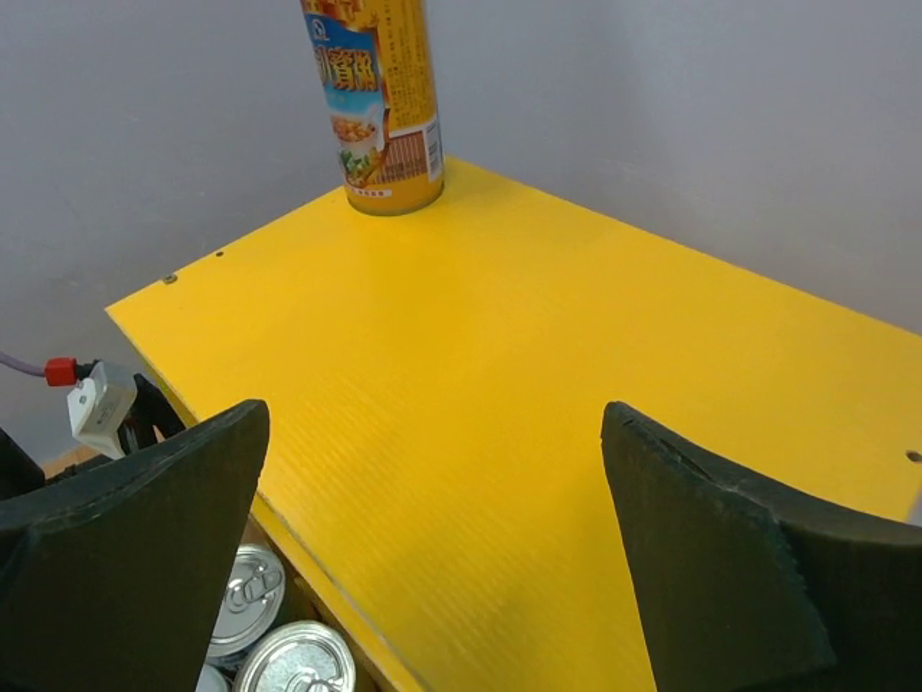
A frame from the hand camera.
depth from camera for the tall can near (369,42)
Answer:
about 11.1 inches
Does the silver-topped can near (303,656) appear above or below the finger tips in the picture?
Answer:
below
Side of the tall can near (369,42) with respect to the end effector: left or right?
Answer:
left
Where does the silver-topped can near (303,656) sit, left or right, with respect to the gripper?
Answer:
left
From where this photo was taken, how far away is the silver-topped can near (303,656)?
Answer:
about 15.3 inches
